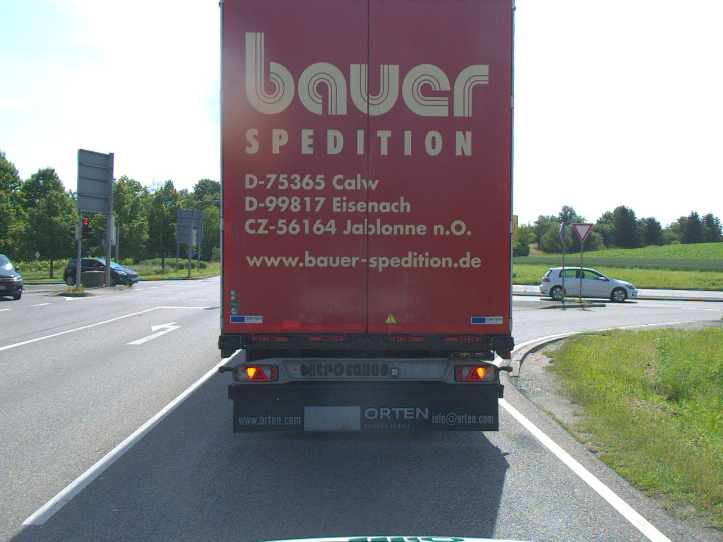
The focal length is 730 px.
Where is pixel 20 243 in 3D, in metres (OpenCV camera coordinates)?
(-33.54, -2.57, 72.06)

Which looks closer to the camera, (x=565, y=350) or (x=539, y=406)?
(x=539, y=406)

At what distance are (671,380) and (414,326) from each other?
24.1ft

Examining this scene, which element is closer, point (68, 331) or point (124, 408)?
point (124, 408)

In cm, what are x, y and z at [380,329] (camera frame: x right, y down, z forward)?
(17, 48, 629)

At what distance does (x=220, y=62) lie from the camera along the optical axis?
618cm

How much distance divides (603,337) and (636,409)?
873 cm

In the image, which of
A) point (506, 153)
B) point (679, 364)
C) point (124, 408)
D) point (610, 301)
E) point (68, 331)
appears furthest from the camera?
point (610, 301)

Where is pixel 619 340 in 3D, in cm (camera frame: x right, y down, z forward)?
(571, 147, 1610)

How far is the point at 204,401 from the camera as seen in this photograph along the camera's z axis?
26.9 ft

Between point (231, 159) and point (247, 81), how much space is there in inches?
25.6

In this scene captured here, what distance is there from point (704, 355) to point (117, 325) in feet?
41.5

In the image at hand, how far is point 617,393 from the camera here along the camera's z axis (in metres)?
8.65

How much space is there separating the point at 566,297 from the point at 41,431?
25.8 meters

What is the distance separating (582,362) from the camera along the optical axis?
12.0 metres

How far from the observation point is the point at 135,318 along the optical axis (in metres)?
19.3

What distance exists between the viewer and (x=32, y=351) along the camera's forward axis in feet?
40.5

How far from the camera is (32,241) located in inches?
2852

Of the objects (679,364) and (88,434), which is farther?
(679,364)

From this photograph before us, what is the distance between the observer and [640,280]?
170 ft

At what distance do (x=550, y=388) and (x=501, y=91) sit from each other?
472 cm

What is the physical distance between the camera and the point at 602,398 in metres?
8.63

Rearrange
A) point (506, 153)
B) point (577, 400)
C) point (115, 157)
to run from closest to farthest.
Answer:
1. point (506, 153)
2. point (577, 400)
3. point (115, 157)
